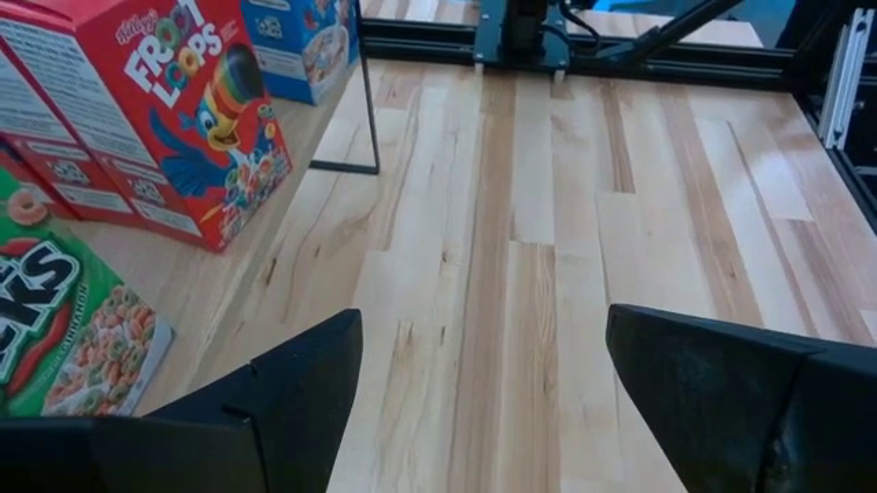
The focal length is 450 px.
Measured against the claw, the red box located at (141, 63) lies left.
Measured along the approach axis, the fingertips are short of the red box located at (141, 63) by 8 cm.
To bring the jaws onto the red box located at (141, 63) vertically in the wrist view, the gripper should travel 6 cm up.
